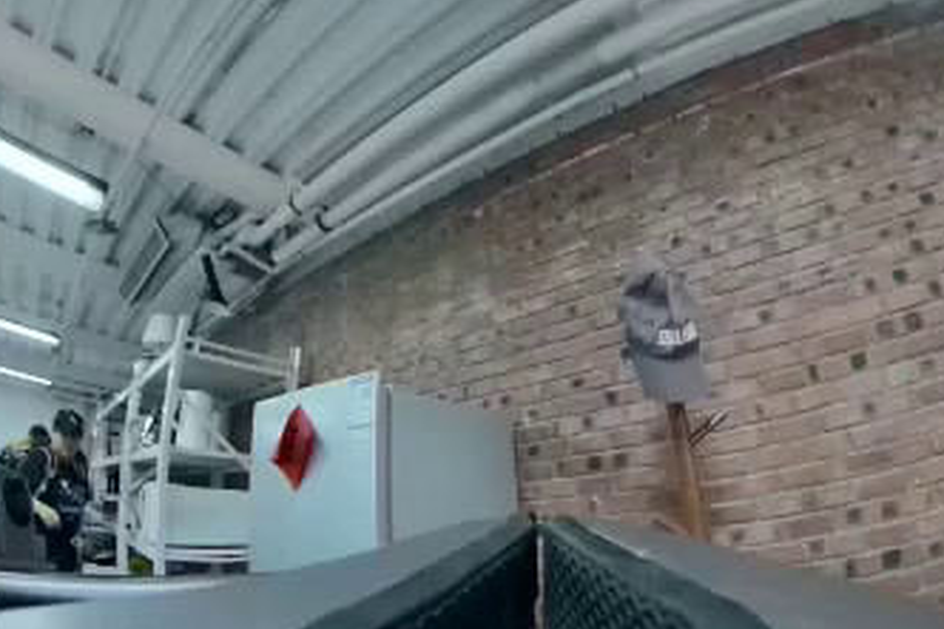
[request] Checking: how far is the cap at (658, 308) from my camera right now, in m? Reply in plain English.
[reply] Measured from the camera, the cap at (658, 308) is 0.732 m away.
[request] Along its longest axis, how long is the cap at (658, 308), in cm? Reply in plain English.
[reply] The length of the cap at (658, 308) is about 26.6 cm.
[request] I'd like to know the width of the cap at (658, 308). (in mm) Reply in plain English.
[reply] The physical width of the cap at (658, 308) comes out to 123 mm.
